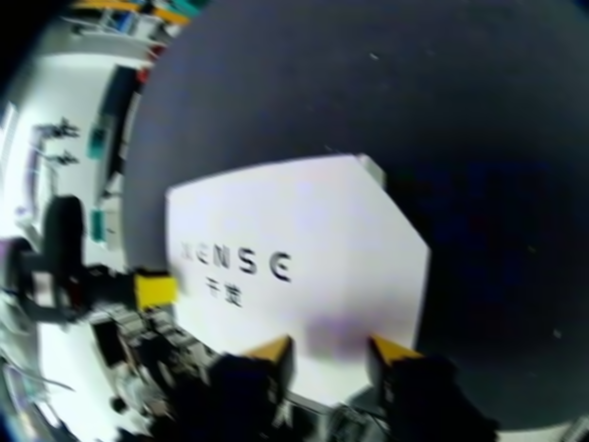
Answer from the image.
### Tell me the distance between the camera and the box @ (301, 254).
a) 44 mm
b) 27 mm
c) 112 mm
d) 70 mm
c

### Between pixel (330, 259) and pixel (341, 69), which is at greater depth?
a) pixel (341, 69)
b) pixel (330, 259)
a

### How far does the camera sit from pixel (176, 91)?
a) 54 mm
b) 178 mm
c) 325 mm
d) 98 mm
c

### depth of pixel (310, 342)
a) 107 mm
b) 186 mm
a

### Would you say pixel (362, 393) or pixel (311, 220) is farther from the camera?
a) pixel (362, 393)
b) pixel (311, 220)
a

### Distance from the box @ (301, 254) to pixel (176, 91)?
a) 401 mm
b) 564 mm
a

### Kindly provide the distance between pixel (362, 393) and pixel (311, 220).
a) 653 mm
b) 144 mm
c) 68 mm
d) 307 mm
b

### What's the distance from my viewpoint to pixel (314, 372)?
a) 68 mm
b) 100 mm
b

